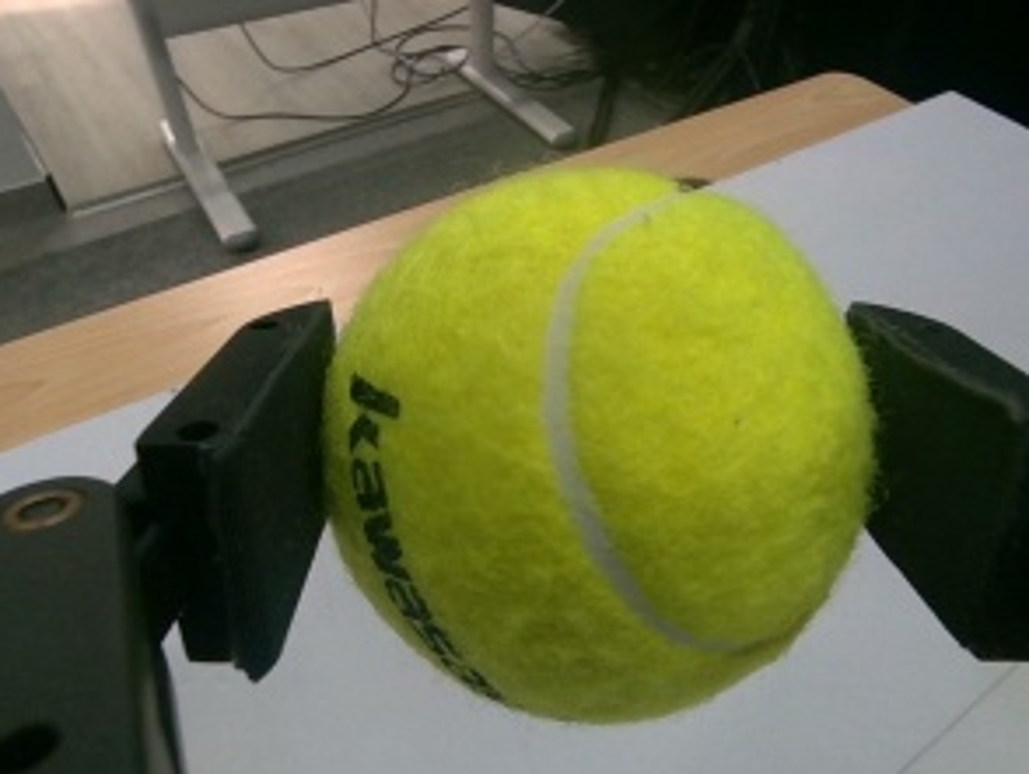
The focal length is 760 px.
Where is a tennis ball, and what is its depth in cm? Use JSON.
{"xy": [596, 418], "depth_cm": 7.6}
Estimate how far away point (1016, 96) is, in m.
1.218
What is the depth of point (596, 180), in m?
0.090
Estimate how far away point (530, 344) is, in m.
0.078
